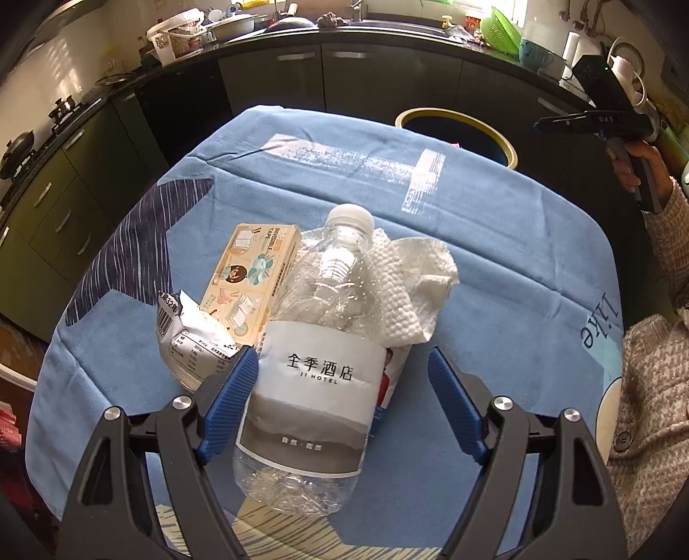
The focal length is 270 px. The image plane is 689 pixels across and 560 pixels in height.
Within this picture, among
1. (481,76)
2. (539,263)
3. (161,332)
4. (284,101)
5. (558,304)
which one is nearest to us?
(161,332)

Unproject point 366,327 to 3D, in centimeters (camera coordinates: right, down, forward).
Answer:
(1.2, 2.2, 12.9)

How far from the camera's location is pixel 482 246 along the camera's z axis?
0.681 feet

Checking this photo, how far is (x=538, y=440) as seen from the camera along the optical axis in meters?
0.054

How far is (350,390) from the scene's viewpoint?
4.20 inches

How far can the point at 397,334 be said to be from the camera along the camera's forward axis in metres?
0.141

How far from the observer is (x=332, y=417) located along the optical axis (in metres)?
0.099

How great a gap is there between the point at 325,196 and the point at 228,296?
12.8 cm

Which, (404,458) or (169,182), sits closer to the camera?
(404,458)

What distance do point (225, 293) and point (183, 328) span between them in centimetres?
5.5

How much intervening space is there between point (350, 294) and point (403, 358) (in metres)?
0.054

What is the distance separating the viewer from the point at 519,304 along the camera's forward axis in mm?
179

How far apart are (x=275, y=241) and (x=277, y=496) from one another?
0.542ft

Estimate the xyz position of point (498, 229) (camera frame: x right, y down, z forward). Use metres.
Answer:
(0.149, -0.049, 0.217)

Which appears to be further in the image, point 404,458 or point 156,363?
point 156,363

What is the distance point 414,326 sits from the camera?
14.1 cm

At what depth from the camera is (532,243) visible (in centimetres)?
20.9

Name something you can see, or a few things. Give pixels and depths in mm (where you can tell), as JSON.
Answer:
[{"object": "small tape box", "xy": [254, 275], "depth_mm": 180}, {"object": "blue-clothed tabletop", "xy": [517, 267], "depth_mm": 196}, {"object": "silver wrapper", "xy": [190, 340], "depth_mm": 119}, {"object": "crushed clear plastic bottle", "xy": [316, 344]}, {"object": "crumpled white paper towel", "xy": [414, 284], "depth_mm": 154}]
